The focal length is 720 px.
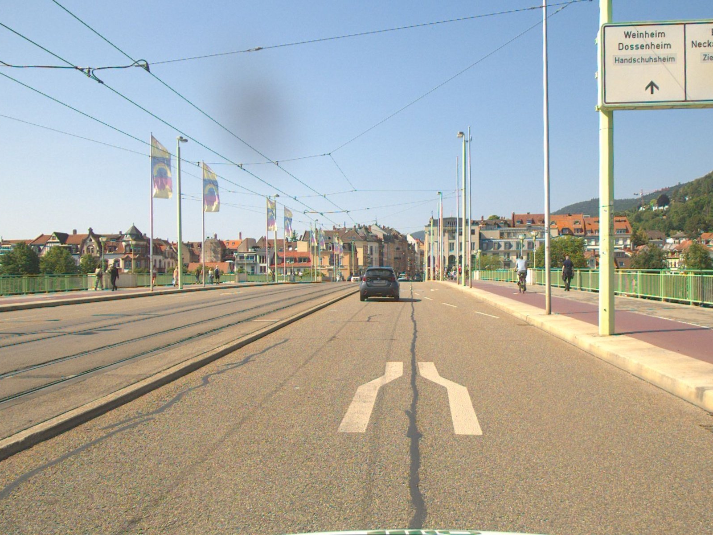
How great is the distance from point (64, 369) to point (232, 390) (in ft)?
9.65

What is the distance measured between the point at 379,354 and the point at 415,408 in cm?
486

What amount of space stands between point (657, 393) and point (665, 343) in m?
3.88

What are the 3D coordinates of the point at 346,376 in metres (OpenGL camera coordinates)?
(-0.15, -1.45, -10.13)

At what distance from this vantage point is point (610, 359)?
11696mm

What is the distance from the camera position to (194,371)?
418 inches

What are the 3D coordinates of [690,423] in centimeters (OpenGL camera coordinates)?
(333, -149, -706)

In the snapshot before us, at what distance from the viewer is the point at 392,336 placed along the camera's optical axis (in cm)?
1582

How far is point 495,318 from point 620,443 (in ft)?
49.5

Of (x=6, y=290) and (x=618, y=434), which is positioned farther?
(x=6, y=290)

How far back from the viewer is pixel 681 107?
13696 mm

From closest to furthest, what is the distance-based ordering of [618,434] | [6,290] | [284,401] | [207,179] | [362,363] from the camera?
1. [618,434]
2. [284,401]
3. [362,363]
4. [6,290]
5. [207,179]

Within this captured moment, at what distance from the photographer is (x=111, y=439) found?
6.49 m

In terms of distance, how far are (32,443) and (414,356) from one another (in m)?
7.35

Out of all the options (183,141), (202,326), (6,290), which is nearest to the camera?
(202,326)

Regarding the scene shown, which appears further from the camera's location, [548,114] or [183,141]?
[183,141]

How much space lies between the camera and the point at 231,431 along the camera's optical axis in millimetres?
6812

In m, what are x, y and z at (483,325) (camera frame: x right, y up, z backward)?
(3.34, -1.46, -18.83)

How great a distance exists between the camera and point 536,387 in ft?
30.3

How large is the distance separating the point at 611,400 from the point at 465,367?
9.90 feet

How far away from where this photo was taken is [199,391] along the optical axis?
896 centimetres

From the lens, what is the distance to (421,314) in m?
22.9
